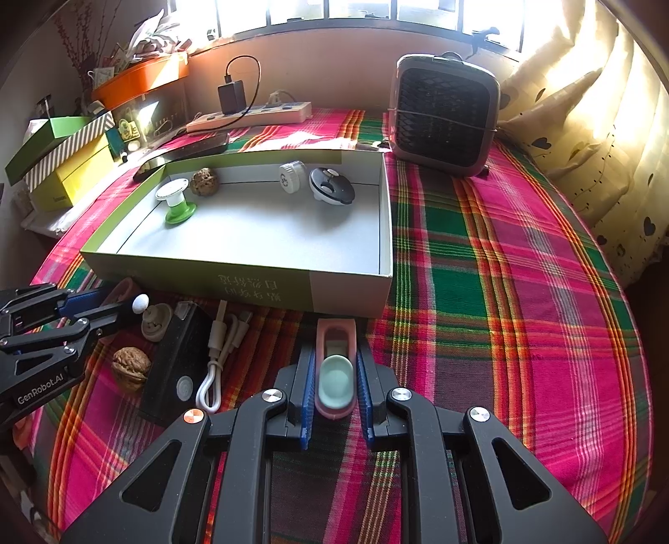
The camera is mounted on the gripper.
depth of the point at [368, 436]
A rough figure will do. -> Around 67 mm.
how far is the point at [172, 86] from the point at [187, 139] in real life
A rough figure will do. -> Around 229 mm.
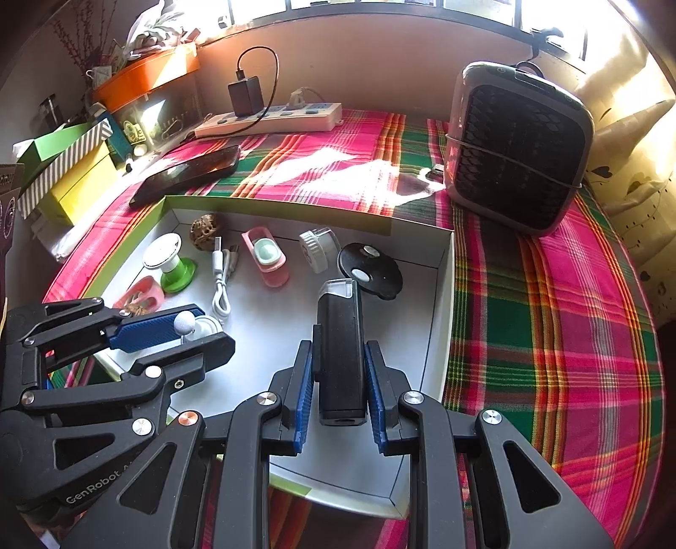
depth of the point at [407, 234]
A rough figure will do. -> Around 151 mm.
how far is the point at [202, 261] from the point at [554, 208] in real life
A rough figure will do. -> Around 277 mm.
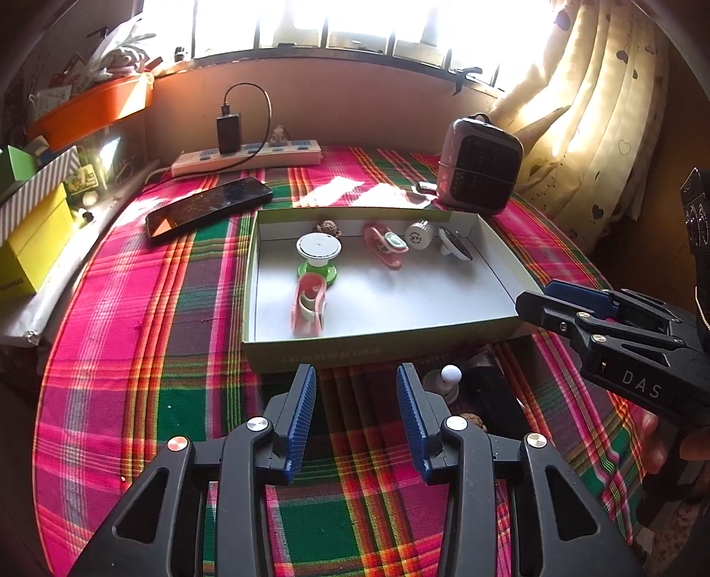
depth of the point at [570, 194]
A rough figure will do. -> Around 563 mm.
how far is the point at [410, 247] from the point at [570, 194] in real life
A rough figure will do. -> Around 686 mm.
